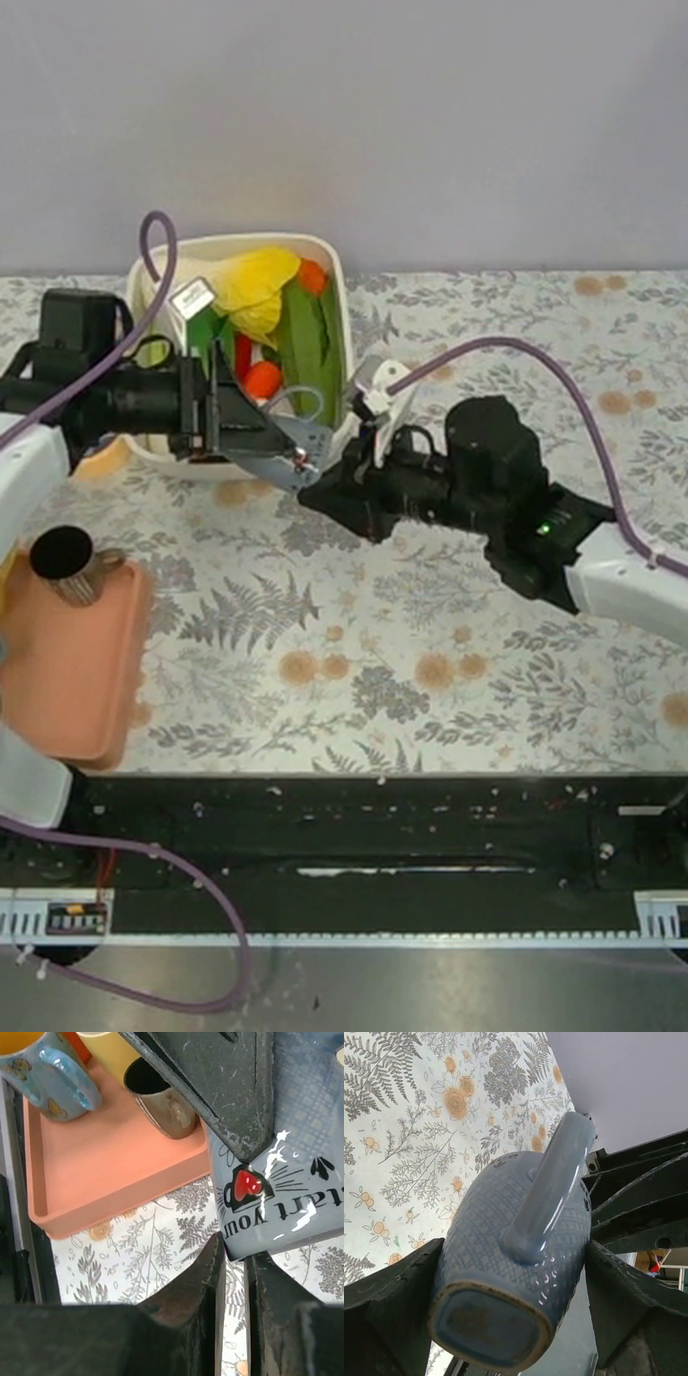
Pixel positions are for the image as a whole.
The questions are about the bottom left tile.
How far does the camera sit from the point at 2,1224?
48.4 centimetres

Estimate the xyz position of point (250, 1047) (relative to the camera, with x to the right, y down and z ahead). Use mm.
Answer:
(23, -46, 104)

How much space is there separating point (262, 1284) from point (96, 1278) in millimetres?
347

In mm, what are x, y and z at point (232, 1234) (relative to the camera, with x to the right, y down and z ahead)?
(20, 10, 118)

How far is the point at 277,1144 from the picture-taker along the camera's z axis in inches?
4.24

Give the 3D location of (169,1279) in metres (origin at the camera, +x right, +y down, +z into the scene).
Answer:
(-0.001, 0.079, 0.384)

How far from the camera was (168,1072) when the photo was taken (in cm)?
11.6

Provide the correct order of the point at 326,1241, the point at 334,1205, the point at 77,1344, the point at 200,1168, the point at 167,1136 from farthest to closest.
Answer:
the point at 167,1136 > the point at 200,1168 > the point at 326,1241 > the point at 334,1205 > the point at 77,1344

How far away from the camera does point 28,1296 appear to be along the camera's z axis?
43.3 centimetres

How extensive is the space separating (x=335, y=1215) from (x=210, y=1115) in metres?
0.049

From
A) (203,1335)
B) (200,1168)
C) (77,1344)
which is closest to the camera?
(77,1344)

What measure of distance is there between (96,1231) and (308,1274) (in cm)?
24.6

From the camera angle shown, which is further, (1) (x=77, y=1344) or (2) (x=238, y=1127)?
(2) (x=238, y=1127)

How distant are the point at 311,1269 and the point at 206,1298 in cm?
28.4

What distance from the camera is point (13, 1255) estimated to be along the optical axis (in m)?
0.462

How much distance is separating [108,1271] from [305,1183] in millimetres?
338

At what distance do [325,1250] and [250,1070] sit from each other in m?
0.281

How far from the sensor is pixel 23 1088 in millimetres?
467

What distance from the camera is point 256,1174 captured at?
11.0cm

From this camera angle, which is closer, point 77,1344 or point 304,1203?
point 77,1344

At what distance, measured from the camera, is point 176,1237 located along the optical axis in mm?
403

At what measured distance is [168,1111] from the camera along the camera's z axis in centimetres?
38.0

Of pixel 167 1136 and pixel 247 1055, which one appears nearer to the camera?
pixel 247 1055
